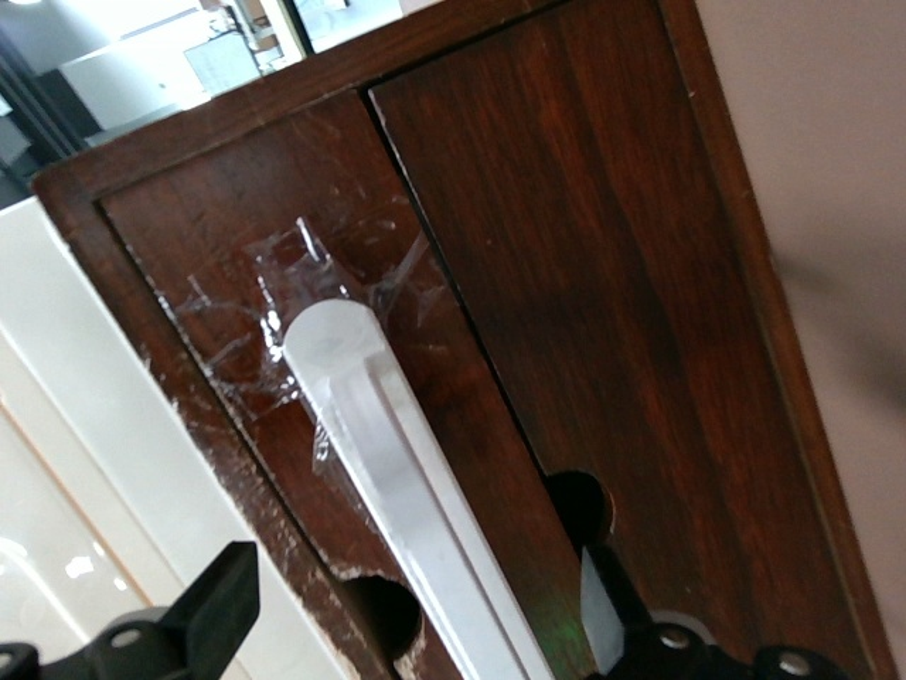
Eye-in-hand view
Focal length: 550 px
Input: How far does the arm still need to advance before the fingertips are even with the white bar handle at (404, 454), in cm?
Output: 1.1 cm.
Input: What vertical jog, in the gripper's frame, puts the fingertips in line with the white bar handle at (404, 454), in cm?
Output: Up by 1.7 cm.
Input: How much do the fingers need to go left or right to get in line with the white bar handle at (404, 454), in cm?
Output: Left by 0.4 cm.
